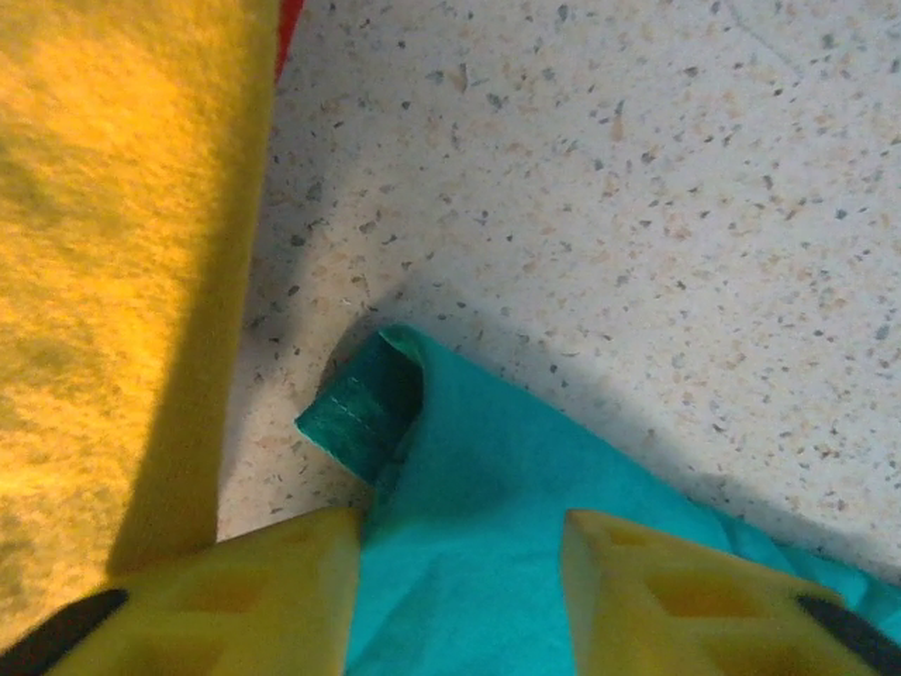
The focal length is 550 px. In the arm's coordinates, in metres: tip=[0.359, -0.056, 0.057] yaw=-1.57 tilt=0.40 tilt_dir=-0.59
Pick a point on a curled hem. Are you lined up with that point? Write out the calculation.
Curled hem: at (359, 409)
Going straight down, the gripper lands at: (443, 507)
Error right in the image ≈ -0.015 m
Error up in the image ≈ 0.012 m
Image right, in the arm's axes = (cos(yaw), sin(yaw)) = (cos(-1.57), sin(-1.57)) = (0.001, -1.000)
Image up, in the arm's axes = (-sin(yaw), cos(yaw)) = (1.000, 0.001)
Move = error right × image right + error up × image up = -0.015 × (0.001, -1.000) + 0.012 × (1.000, 0.001) = (0.012, 0.015) m
Target = tip + move = (0.359, -0.056) + (0.012, 0.015) = (0.371, -0.041) m
Distance to move = √(0.012² + 0.015²) = 0.019 m
Lined up (within 0.02 m)? 0.019 < 0.02, so yes
